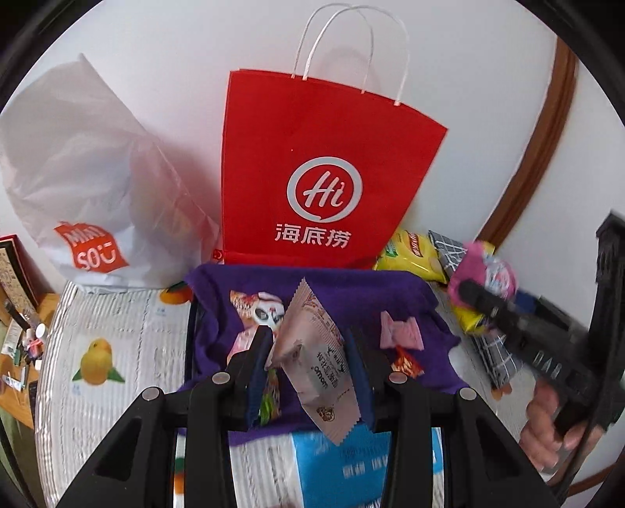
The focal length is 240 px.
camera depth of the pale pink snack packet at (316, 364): 11.0 cm
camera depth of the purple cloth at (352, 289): 36.0 cm
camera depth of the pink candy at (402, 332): 30.9 cm
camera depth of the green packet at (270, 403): 18.6 cm
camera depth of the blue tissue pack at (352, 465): 15.4 cm
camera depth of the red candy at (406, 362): 28.7 cm
